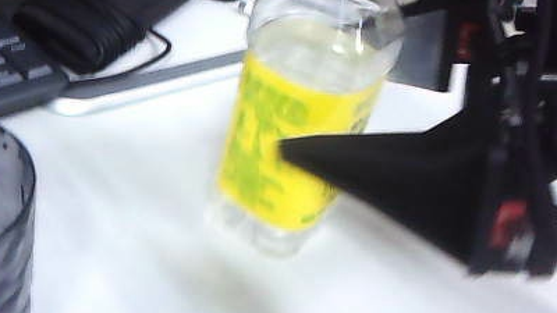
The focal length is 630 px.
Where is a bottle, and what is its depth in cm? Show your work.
Location: (325, 34)
Endpoints: (248, 42), (375, 99)
Size in the image = √((375 − 248)² + (99 − 42)²) = 139 px
Real size ≈ 5.7 cm
Depth = focal length × real size / size in the image = 630 × 5.7 / 139 = 25.8 cm
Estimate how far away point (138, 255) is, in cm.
30.7
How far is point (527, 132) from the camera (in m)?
0.215
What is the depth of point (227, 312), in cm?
28.8
